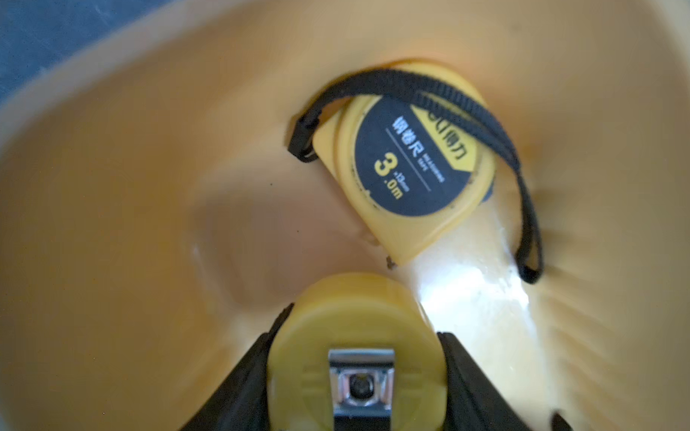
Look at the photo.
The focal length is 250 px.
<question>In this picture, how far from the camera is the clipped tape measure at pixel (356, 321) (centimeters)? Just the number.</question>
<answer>7.6</answer>
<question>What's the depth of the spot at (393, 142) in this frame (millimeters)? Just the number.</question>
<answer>79</answer>
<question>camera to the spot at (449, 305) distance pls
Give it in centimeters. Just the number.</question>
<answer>11.4</answer>
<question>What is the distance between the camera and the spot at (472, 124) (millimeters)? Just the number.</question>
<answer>74</answer>
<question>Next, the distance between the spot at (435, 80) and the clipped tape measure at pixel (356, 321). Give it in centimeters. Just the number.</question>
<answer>7.1</answer>
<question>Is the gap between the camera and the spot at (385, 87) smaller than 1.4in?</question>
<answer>No</answer>
